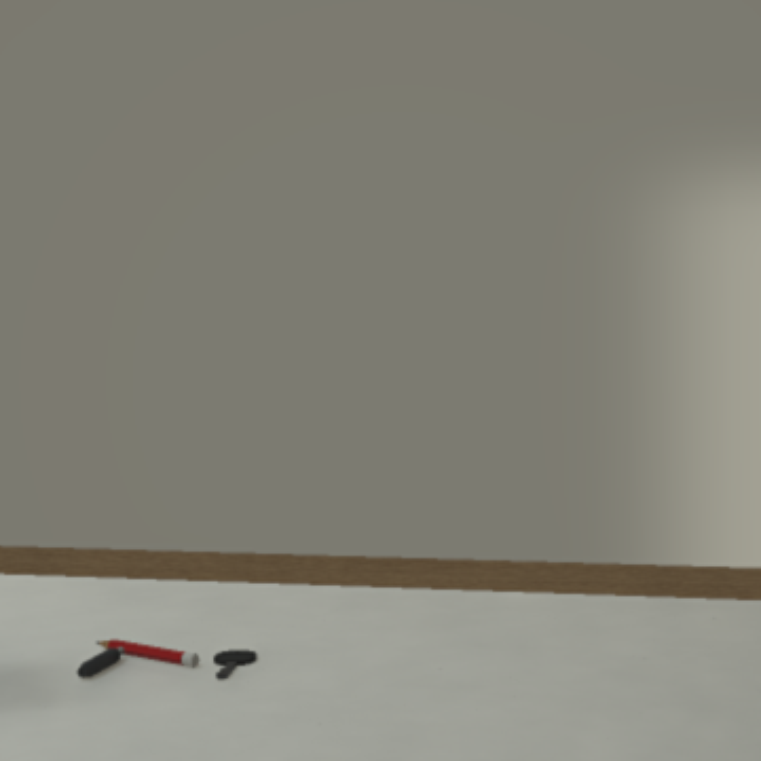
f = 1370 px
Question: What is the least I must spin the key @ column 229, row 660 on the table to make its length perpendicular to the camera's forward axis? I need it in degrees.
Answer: 84 degrees

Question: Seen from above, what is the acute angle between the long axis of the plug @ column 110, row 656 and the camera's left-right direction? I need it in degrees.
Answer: 74 degrees

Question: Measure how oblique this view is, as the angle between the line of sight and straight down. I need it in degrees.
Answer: 86 degrees

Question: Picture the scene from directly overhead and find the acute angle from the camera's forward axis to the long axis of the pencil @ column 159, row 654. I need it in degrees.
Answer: 54 degrees

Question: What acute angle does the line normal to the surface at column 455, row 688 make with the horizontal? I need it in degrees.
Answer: 90 degrees

